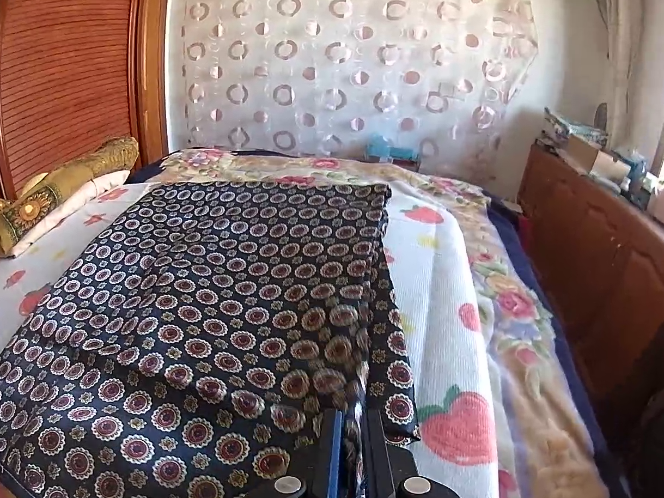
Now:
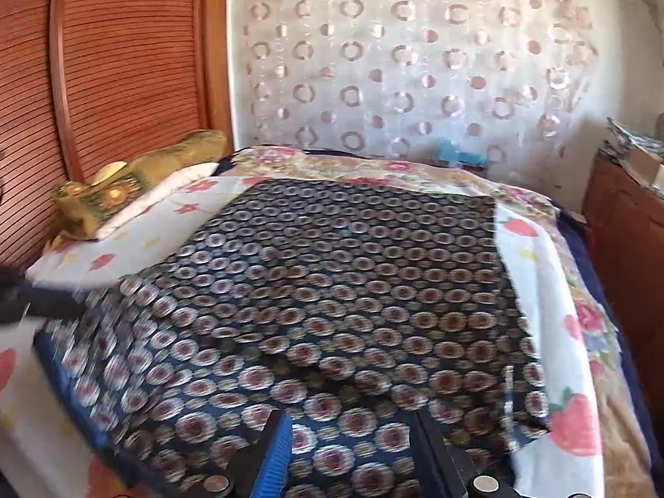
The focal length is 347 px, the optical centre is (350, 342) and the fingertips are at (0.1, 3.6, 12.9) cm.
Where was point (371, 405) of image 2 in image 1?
[214, 414]
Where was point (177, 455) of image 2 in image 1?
[38, 469]
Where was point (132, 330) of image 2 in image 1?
[25, 351]
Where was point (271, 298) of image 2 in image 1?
[137, 308]
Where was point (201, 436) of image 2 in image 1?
[55, 449]
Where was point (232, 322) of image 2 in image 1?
[101, 333]
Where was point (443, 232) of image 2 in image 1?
[322, 225]
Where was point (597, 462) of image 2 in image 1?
[492, 470]
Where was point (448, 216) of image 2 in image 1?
[331, 207]
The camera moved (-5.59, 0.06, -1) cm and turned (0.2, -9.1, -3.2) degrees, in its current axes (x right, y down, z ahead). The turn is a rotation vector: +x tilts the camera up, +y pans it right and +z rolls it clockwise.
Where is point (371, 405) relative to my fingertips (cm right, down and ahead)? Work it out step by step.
In image 1: (214, 414)
Lens distortion: too large to triangulate
Estimated depth: about 19.4 cm
Right of the camera = (x - centre x) * depth / focal length = (371 - 350) * 19.4 / 347 = 1.2 cm
Down from the camera = (y - centre y) * depth / focal length = (405 - 342) * 19.4 / 347 = 3.5 cm
From the fingertips = (right, down, depth) - fingertips = (1.2, 3.5, 19.4) - (0.1, 3.6, 12.9) = (1.1, -0.1, 6.5) cm
Between the fingers? no
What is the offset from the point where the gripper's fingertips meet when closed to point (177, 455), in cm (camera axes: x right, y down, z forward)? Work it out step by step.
In image 1: (38, 469)
Lens distortion: too large to triangulate
Estimated depth: about 15.6 cm
Right of the camera: about -9.0 cm
Down from the camera: about 5.9 cm
From the fingertips = (right, down, depth) - fingertips = (-9.0, 5.9, 15.6) - (0.1, 3.6, 12.9) = (-9.1, 2.3, 2.7) cm
Between the fingers? no
